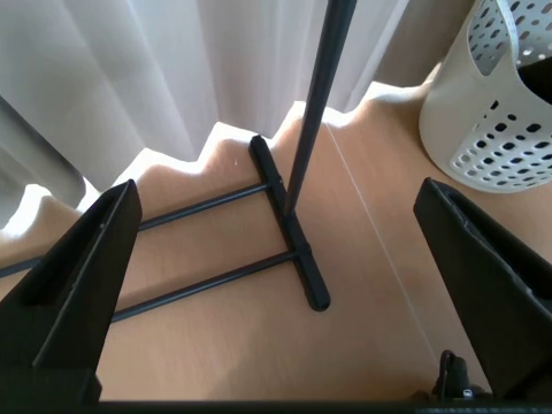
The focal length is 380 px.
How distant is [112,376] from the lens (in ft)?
2.283

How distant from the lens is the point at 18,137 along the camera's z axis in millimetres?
544

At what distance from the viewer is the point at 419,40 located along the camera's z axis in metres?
0.804

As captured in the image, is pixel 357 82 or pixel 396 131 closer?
pixel 357 82

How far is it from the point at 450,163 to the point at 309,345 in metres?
0.490

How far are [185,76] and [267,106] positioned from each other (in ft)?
0.613

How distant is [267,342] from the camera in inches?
29.04

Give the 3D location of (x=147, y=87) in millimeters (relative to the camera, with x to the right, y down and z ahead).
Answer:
(-205, -191, 589)

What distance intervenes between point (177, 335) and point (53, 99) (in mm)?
476

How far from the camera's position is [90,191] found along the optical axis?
0.793 metres

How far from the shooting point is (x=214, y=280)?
0.760 meters

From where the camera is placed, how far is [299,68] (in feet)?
2.597

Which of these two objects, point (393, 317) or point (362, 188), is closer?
point (393, 317)

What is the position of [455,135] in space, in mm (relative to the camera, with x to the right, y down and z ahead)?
(361, -146, 779)

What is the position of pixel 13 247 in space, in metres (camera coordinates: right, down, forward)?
(-0.565, 0.088, 0.772)

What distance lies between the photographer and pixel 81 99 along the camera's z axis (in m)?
0.576

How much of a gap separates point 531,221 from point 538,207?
4.2 centimetres

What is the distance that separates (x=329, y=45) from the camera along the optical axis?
0.343 metres

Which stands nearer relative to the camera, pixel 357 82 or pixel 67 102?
pixel 67 102

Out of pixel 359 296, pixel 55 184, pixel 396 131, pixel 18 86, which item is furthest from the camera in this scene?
pixel 396 131

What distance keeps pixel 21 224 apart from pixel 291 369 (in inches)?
25.68

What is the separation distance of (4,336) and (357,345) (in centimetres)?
71.5

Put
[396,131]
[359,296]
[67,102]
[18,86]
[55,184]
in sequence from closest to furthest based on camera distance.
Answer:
1. [18,86]
2. [67,102]
3. [55,184]
4. [359,296]
5. [396,131]
